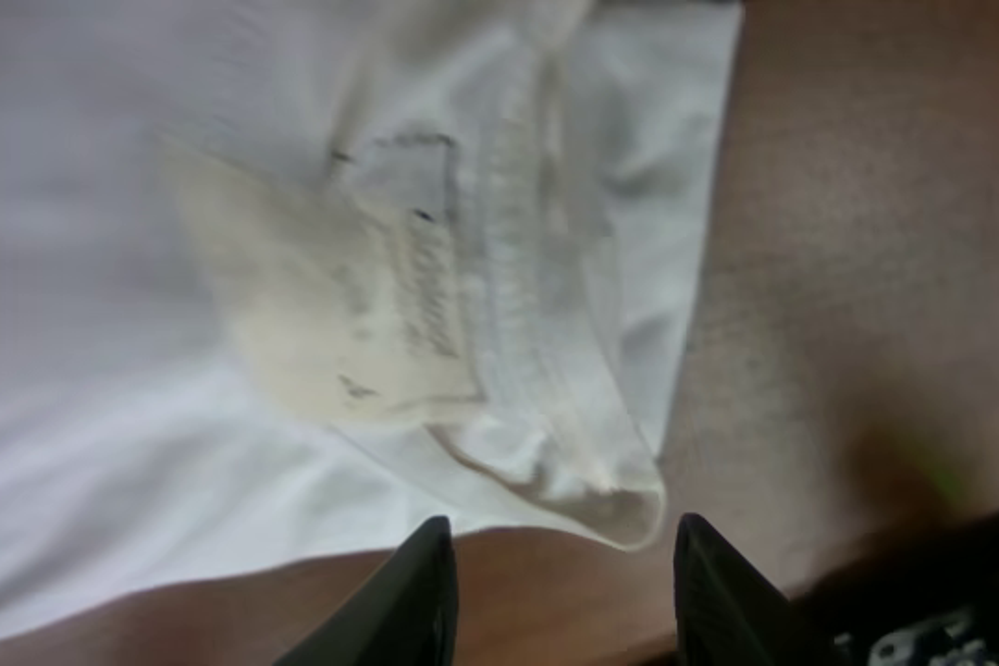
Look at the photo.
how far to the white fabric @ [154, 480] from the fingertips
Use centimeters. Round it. 15 cm.
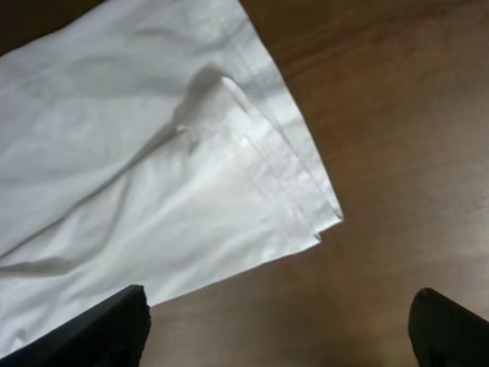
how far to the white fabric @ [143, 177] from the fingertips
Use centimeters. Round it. 25 cm.
